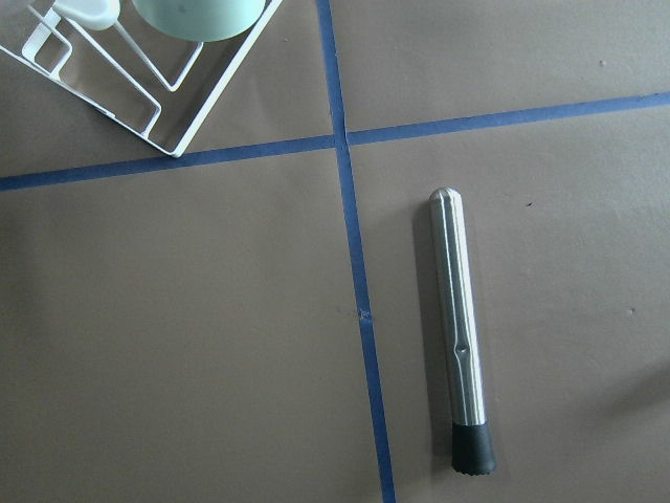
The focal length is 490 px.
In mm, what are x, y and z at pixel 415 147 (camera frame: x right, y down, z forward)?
(60, -81, 367)

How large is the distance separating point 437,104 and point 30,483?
1.365 ft

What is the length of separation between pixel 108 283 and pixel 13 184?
100 mm

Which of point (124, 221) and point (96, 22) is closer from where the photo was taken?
point (96, 22)

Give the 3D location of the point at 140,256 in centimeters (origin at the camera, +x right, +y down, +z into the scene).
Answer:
(-14.4, 0.1, 36.2)

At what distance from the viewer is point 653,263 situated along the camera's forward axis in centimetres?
37.5

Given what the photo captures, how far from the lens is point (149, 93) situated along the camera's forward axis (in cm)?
34.5

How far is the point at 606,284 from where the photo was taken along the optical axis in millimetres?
374

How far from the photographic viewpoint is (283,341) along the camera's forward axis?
366 mm

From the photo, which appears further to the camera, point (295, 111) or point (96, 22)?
point (295, 111)

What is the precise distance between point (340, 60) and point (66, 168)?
0.218 m

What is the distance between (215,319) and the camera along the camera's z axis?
364mm

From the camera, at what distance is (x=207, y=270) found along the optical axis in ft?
1.193

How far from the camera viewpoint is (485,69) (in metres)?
0.368

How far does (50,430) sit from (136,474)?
7.1 cm

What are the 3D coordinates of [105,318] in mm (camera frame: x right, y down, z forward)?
(-171, 47, 361)

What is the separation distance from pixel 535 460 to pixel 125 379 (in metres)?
0.318

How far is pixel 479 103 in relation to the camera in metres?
0.369

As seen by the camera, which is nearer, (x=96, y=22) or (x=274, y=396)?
(x=96, y=22)

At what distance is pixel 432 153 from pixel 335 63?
0.099m

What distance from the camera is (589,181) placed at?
1.221ft
